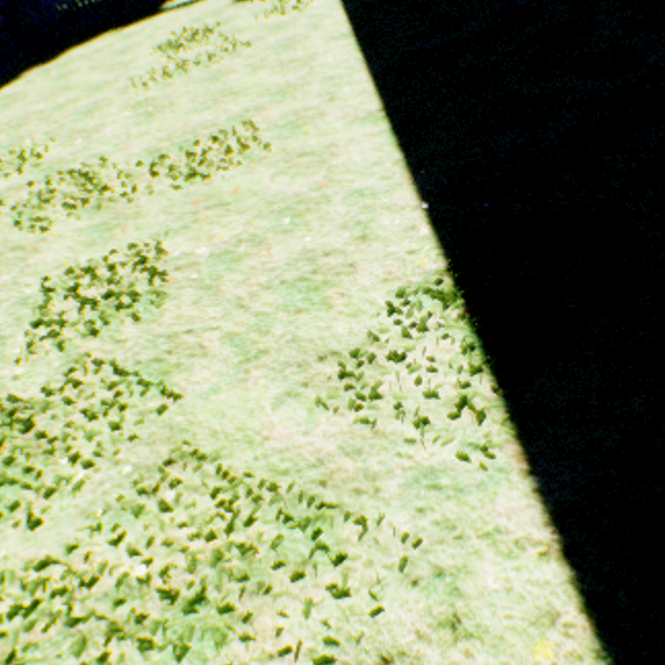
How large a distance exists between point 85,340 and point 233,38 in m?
9.25

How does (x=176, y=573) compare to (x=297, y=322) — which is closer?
(x=176, y=573)

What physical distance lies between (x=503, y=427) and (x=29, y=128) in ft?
40.8

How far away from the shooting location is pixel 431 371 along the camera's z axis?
16.0 feet

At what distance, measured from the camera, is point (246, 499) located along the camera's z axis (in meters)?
4.61

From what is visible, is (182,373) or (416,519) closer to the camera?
(416,519)

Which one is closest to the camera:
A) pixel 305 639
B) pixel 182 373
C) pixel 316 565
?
pixel 305 639

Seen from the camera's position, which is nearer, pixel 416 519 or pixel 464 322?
pixel 416 519

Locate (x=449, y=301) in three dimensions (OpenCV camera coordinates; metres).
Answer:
(0.98, -0.26, 5.37)

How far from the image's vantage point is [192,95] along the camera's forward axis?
1191cm

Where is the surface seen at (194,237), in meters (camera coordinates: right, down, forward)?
(-1.56, -1.10, 7.76)

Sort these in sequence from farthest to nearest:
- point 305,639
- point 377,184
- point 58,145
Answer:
point 58,145 > point 377,184 > point 305,639

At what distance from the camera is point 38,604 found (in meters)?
4.53

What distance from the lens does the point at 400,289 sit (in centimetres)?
563

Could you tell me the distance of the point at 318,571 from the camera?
158 inches

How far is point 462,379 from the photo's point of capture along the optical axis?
475cm

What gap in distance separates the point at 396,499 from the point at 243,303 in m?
2.87

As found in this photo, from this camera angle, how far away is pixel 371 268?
616 cm

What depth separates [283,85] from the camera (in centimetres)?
1086

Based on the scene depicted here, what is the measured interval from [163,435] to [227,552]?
1371mm

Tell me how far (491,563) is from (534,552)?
0.25 m

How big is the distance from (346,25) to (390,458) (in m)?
10.4

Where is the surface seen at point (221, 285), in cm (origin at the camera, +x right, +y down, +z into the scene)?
(-110, -49, 679)
